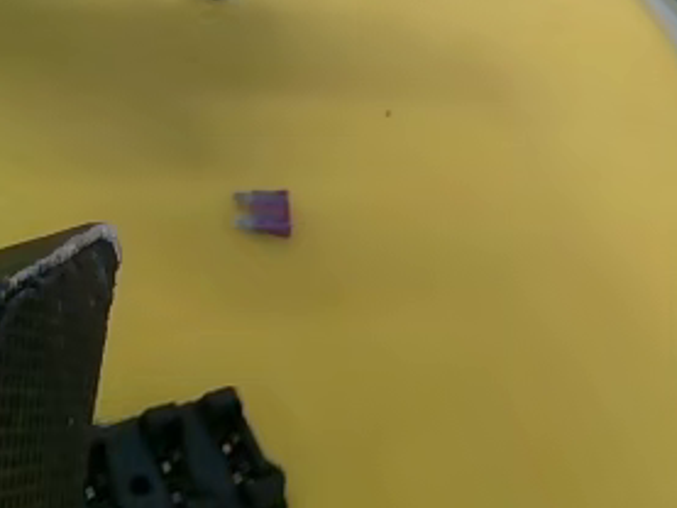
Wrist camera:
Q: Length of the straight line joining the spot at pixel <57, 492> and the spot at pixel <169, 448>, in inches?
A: roughly 5.3 in
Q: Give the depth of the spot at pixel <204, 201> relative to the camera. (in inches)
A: roughly 11.6 in
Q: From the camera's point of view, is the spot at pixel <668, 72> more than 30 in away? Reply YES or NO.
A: NO
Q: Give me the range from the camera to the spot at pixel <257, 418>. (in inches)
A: roughly 9.9 in
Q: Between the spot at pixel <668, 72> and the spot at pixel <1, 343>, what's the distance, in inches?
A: roughly 17.0 in
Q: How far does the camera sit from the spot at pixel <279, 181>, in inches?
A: roughly 12.1 in
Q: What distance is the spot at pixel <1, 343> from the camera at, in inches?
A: roughly 2.8 in
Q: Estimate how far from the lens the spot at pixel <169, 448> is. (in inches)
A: roughly 8.5 in
